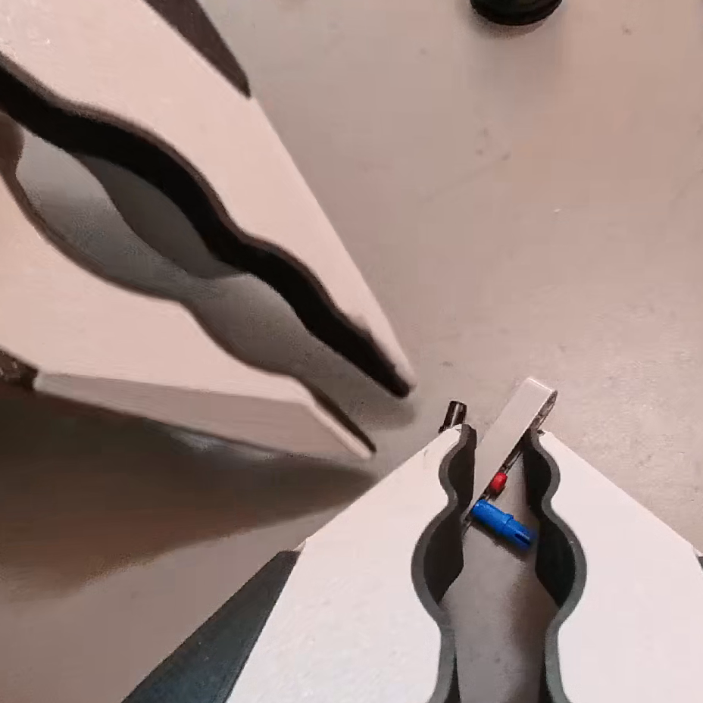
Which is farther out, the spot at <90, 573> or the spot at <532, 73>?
The spot at <532, 73>.
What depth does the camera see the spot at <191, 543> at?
16.2 centimeters.
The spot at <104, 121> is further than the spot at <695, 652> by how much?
6.4 centimeters.
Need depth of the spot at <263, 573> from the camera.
9.1 centimeters.
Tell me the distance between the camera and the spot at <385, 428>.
16.1 centimeters.
